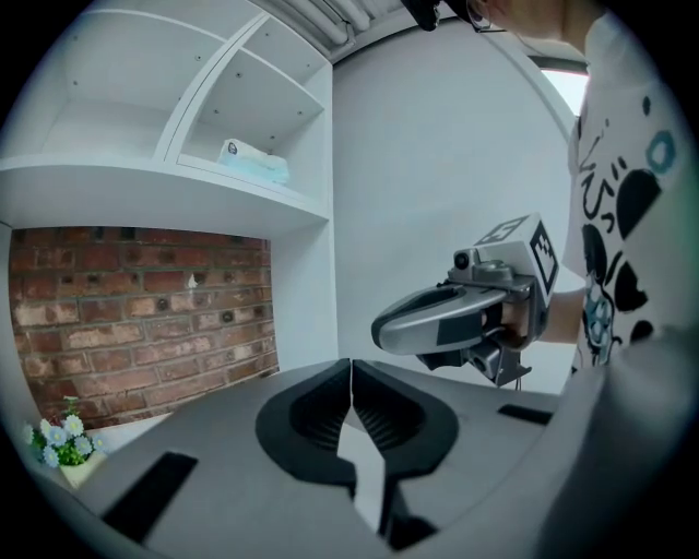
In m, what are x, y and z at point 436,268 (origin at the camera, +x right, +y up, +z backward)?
(0.287, 0.037, -0.511)

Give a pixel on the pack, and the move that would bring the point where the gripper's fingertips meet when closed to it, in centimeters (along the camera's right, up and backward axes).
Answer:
(253,162), offset (-16.6, 24.7, -10.6)

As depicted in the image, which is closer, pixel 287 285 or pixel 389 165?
pixel 287 285

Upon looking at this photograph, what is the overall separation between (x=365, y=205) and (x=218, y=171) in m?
0.573

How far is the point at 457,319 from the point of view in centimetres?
10.0

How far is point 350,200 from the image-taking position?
0.692 m

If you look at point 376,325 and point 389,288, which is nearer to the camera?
point 376,325

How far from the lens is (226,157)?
0.575 ft

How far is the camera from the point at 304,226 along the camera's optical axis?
0.371 meters

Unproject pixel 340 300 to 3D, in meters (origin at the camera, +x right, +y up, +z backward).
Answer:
(-0.044, -0.098, -0.740)

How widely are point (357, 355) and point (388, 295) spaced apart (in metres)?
0.313

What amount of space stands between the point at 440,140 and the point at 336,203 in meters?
0.510

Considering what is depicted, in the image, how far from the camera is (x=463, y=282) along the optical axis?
0.153 metres

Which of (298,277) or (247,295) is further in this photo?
(247,295)

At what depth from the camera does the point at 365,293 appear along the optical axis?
0.667 meters

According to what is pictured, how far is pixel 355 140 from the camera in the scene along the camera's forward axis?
66.2 cm

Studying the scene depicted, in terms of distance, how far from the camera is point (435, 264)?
0.513 metres

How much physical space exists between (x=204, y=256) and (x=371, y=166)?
2.282ft
